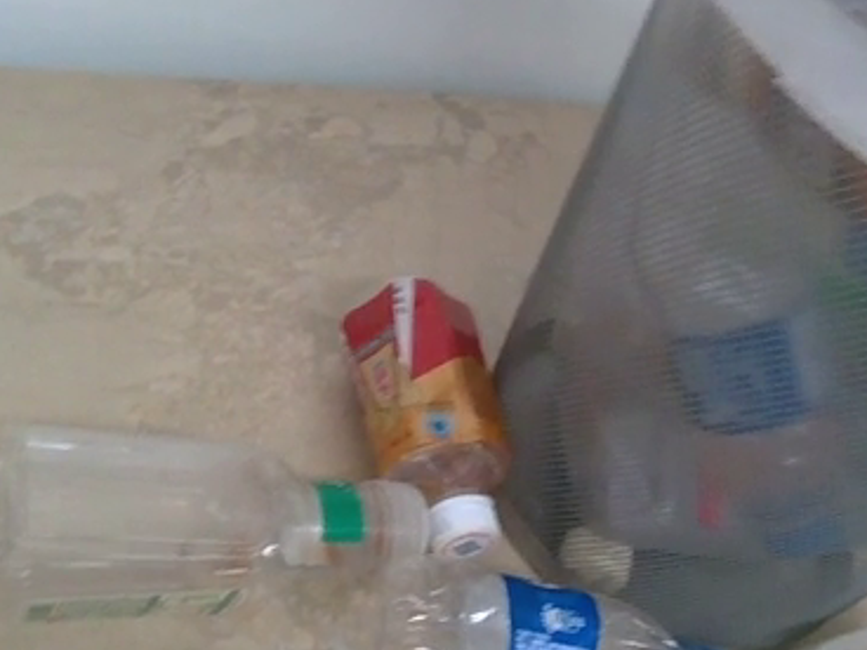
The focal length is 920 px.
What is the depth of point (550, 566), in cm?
41.5
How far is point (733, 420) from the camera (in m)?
0.318
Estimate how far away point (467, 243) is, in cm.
57.4
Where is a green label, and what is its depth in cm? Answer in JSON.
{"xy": [342, 507], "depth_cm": 35.6}
